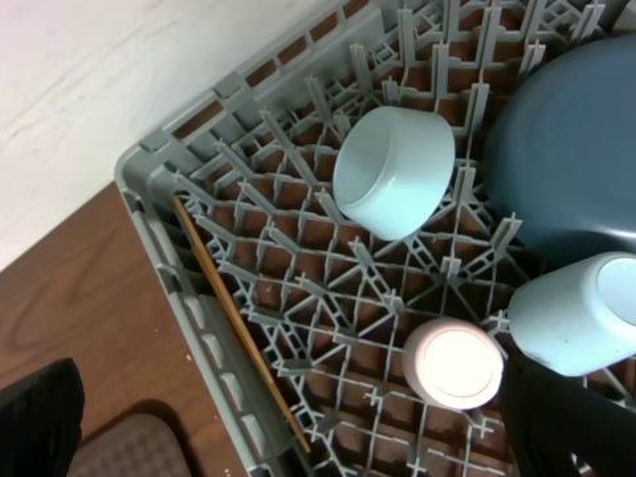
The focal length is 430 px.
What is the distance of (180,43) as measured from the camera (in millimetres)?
453

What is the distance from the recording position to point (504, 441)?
1.215 feet

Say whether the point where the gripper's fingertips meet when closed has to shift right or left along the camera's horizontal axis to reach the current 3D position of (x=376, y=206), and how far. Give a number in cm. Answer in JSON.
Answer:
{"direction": "right", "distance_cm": 5.5}

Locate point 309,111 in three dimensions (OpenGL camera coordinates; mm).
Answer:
(-11, 145, -494)

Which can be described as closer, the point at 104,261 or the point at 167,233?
the point at 167,233

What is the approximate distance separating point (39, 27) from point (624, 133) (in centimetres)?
47.9

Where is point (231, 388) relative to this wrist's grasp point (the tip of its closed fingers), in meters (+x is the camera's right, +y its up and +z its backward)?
(-0.064, -0.091, -0.259)

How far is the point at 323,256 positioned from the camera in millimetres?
441

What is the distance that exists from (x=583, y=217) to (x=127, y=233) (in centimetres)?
47.5

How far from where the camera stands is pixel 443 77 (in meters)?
0.42

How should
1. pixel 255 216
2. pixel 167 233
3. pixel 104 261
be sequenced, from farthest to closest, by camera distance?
1. pixel 104 261
2. pixel 255 216
3. pixel 167 233

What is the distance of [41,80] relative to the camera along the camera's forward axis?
39.5cm

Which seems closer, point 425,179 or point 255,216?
point 425,179

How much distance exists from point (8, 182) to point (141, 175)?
16.2 cm

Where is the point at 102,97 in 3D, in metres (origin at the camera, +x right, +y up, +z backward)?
(-0.235, 0.154, -0.448)

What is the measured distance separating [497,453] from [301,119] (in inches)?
14.74

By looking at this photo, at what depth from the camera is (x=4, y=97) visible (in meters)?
0.39

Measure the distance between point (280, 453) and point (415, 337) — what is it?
0.15m

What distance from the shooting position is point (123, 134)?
0.50 metres

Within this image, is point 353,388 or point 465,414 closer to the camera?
point 465,414

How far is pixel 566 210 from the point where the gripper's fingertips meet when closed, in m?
0.30

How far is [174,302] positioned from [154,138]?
0.584 feet

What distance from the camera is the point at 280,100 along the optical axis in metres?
0.47

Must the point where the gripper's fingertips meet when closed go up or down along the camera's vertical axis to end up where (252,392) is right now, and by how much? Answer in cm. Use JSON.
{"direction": "down", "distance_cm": 10.5}

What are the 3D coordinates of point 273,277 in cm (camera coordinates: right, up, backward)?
(-4.7, -4.1, -45.1)

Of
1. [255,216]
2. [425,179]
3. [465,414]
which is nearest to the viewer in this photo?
[425,179]

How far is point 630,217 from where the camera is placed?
0.30 metres
